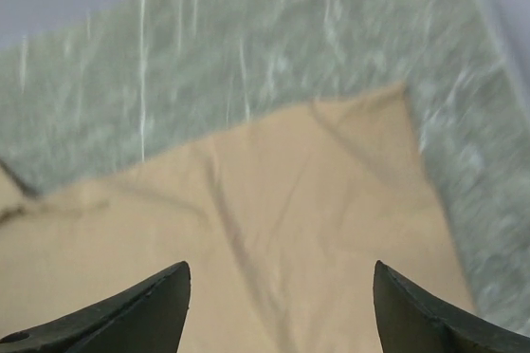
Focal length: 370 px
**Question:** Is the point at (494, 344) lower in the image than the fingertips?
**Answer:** yes

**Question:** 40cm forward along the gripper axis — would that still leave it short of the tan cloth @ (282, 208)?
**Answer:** no

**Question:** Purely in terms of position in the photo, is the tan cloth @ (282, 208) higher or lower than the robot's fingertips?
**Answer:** higher

